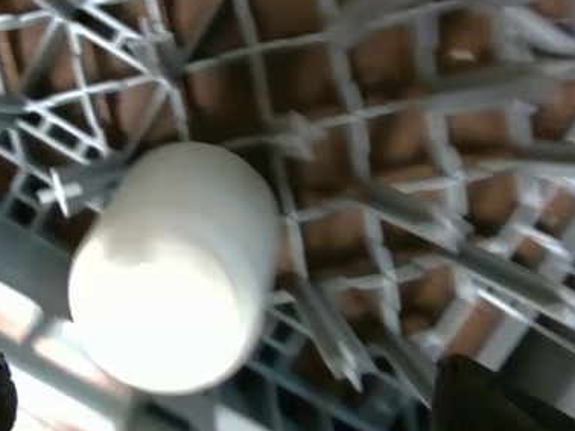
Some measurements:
On which side should I place a label so it stays clear of the grey rack near <441, 101>, left or right? -> Left
Which vertical rule-of-thirds line is the grey rack near <441, 101> nearer to: left or right? -> Right
If the gripper is at the image centre, which way, right or left, must it move in the image to reach the small white cup near <175, 268>? -> Left
